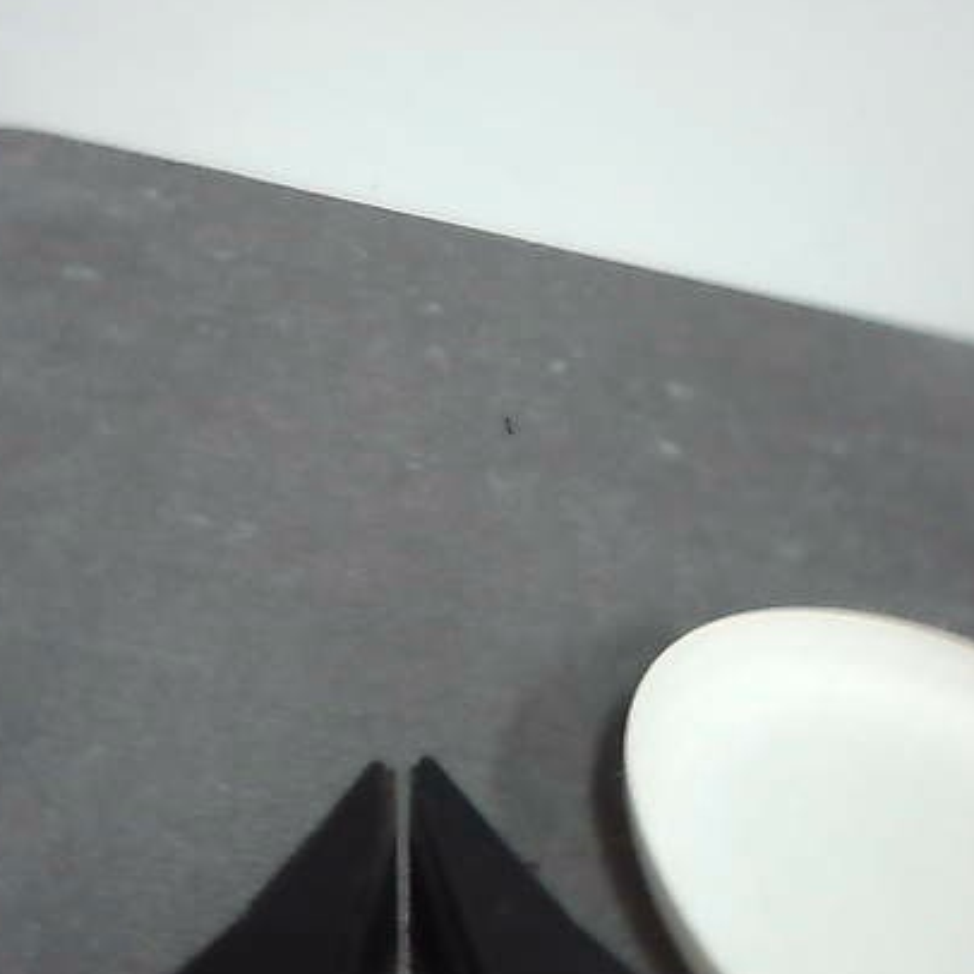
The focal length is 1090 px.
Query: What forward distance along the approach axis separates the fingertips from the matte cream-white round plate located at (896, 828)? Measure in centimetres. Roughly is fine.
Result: 16 centimetres
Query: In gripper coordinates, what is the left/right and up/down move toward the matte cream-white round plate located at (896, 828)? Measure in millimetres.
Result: Right: 140 millimetres; down: 119 millimetres
